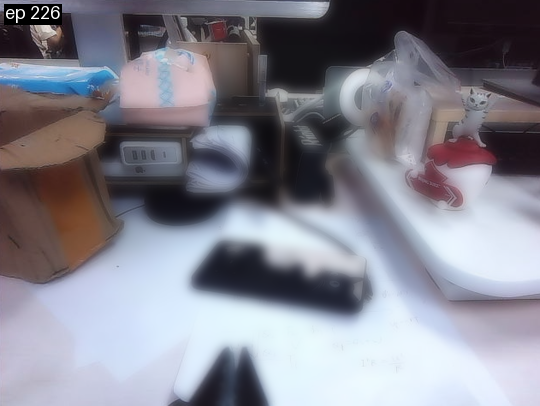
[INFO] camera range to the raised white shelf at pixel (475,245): 0.365 m
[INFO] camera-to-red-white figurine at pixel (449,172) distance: 0.384 m
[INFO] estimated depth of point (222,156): 0.501 m
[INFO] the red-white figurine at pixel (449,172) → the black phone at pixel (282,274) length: 0.193 m
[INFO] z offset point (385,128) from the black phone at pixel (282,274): 0.145 m
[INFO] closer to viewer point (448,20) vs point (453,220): Point (453,220)
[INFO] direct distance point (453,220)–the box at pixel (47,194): 0.400 m
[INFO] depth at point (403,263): 0.434 m
